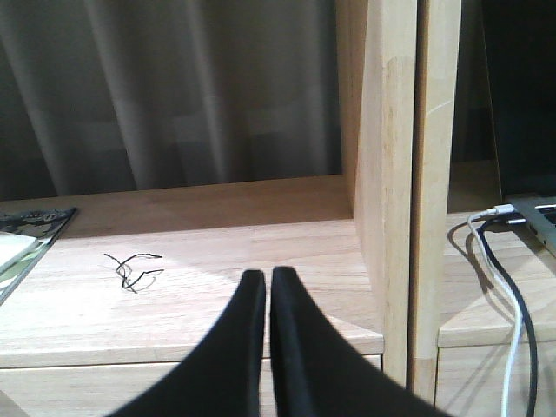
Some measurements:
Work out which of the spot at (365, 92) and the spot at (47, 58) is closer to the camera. The spot at (365, 92)
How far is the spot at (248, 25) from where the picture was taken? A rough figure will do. 60 centimeters
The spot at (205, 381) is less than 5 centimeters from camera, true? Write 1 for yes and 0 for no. 0
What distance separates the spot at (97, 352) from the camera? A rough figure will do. 35 centimeters
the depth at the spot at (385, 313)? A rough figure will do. 32 centimeters
